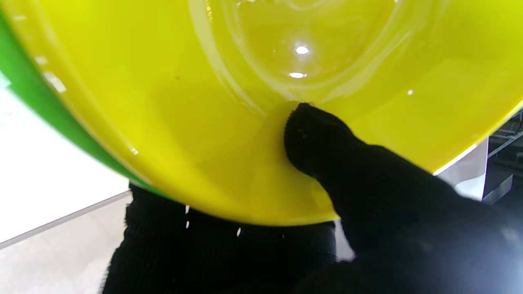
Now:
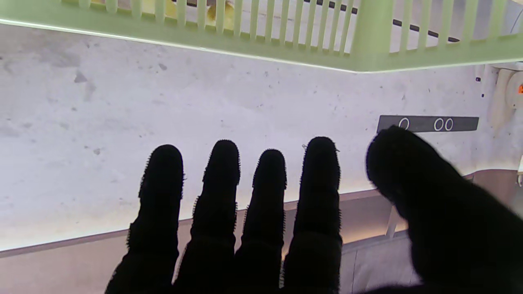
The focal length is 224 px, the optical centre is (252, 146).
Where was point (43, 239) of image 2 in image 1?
[66, 212]
